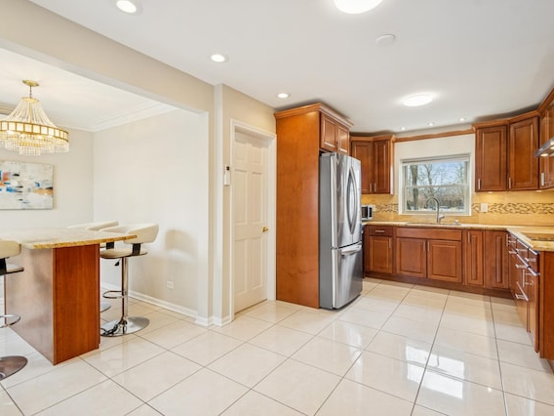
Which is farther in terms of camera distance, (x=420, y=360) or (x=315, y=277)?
(x=315, y=277)

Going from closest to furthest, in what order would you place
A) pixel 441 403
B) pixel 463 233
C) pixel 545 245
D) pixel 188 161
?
1. pixel 441 403
2. pixel 545 245
3. pixel 188 161
4. pixel 463 233

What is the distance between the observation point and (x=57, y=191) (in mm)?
4427

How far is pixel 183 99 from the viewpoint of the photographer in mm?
2712

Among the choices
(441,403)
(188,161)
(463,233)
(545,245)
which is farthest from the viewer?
(463,233)

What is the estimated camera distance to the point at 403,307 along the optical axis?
11.4 ft

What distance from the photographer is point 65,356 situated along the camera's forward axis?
2272mm

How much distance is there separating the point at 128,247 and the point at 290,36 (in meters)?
2.92

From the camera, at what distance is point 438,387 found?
6.43 ft

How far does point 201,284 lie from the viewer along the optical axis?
3.02 metres

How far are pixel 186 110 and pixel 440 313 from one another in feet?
11.8

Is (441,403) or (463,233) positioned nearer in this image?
(441,403)

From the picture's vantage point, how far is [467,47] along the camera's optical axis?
2.26m

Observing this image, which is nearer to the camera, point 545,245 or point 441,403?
point 441,403

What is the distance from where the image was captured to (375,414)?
1.69m

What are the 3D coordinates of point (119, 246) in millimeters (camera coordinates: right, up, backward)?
(-2111, -516, -3847)

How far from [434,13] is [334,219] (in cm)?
205

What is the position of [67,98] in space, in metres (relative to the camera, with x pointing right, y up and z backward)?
(-2.52, 1.32, -3.45)

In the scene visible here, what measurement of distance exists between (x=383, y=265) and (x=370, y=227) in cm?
63

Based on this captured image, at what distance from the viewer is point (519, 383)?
199cm

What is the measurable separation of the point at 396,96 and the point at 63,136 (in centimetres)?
379

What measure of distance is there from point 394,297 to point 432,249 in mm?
960

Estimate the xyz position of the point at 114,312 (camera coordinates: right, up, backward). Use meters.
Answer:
(-1.88, -1.21, -3.32)
